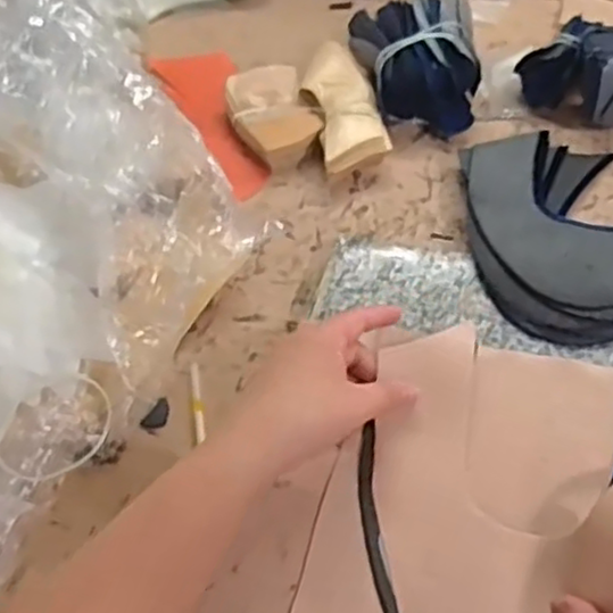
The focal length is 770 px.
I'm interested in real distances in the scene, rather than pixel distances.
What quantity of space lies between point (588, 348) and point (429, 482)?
15.2 centimetres

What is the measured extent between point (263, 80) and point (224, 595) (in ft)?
1.499

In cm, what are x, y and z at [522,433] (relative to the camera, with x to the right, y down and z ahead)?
(13.7, 8.0, 47.2)

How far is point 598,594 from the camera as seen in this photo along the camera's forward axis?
15.86 inches

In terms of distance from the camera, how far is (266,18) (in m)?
0.829

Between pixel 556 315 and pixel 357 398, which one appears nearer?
pixel 357 398

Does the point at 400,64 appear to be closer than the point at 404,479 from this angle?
No

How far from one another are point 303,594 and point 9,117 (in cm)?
39.1

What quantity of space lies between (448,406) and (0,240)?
323 mm

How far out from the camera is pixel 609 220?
1.984ft

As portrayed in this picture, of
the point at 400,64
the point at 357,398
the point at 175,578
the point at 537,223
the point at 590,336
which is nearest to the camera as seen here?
the point at 175,578

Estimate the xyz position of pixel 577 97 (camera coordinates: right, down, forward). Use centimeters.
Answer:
(24.9, -19.2, 67.6)

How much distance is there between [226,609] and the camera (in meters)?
0.437

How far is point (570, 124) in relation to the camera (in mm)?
674

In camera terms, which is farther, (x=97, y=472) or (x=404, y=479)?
(x=97, y=472)

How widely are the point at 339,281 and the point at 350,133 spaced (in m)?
0.148

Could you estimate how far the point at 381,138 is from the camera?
0.650 meters

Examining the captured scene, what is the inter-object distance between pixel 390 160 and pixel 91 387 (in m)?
0.311

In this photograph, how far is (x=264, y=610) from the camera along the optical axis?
43.5cm

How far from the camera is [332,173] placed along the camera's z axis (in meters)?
0.648

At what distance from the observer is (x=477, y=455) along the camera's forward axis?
46.6 centimetres

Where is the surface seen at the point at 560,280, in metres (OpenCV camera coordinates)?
(0.180, -0.019, 0.525)

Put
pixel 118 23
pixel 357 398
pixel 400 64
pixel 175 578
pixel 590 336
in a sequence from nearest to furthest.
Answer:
pixel 175 578, pixel 357 398, pixel 590 336, pixel 400 64, pixel 118 23
